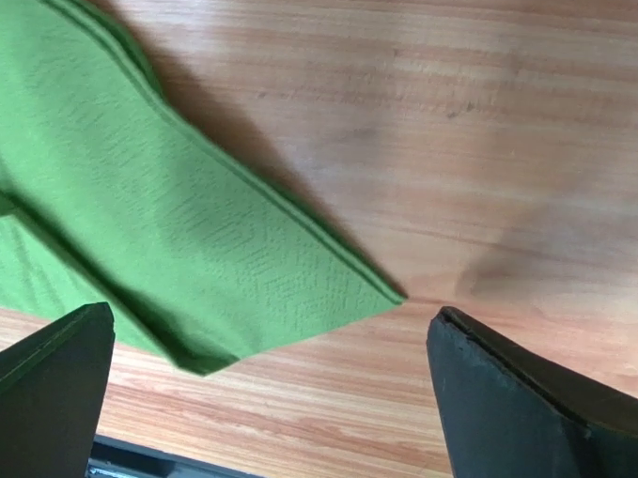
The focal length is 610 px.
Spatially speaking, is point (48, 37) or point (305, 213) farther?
point (305, 213)

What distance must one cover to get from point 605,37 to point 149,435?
0.883 ft

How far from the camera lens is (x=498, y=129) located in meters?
0.12

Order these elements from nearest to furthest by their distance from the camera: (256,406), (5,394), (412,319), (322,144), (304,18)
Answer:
(5,394) → (304,18) → (322,144) → (412,319) → (256,406)

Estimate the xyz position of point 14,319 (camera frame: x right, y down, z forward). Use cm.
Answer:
(-12.4, 3.3, 23.6)

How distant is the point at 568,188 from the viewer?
0.13 meters

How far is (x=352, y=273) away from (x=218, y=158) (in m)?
0.05

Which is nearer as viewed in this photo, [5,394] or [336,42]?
[5,394]

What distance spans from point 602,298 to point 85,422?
0.398 feet

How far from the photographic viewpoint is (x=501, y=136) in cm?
12.1

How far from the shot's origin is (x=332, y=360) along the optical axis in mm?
198

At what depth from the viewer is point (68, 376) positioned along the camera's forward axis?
115mm

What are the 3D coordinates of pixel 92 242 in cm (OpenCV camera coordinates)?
(-6.7, 0.1, 17.4)

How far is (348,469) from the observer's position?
26.4cm

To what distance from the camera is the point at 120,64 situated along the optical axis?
12.4 centimetres

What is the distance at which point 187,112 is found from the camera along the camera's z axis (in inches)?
5.25

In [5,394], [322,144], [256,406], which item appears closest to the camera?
[5,394]

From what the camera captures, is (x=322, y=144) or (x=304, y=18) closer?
(x=304, y=18)

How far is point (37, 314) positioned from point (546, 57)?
189 mm

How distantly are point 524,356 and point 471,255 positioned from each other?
0.140 ft

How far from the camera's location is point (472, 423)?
11.7 centimetres

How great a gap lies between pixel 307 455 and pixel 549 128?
0.19 m

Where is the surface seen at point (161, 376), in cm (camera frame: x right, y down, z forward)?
(-6.4, 5.5, 23.9)
